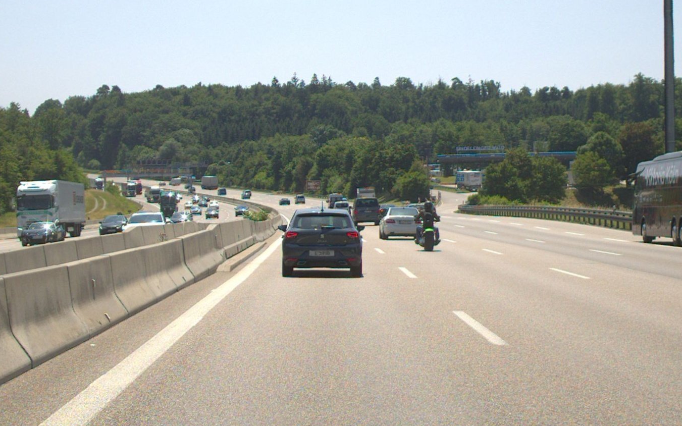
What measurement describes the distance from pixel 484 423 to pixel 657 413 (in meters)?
1.47

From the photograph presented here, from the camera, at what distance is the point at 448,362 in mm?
16486

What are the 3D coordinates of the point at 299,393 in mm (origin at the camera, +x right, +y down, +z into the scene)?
(-326, 1422, 13680)

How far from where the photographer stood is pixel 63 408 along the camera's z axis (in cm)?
1254

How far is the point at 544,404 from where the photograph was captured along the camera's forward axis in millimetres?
13033

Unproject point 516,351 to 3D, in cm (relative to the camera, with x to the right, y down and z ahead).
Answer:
(179, 140, 1768)

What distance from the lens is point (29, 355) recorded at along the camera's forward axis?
1481 cm

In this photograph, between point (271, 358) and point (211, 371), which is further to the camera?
point (271, 358)

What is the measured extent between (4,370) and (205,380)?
1.74 m

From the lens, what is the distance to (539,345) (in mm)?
18461

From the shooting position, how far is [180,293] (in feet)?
89.5

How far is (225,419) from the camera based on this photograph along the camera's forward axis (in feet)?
39.3

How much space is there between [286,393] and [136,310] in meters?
8.41

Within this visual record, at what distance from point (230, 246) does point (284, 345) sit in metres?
22.5

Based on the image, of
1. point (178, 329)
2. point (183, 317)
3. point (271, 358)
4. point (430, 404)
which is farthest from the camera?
point (183, 317)

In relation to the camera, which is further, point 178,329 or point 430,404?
point 178,329

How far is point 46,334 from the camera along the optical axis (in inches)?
625

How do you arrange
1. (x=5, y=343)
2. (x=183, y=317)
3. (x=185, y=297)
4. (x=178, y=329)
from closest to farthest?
(x=5, y=343)
(x=178, y=329)
(x=183, y=317)
(x=185, y=297)

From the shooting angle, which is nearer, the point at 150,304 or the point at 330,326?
the point at 330,326

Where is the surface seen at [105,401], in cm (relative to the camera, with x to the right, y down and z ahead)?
(-178, 141, 1304)

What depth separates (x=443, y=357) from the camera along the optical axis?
16.9 m

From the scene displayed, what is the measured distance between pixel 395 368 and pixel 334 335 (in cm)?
392

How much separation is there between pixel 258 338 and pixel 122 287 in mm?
3046
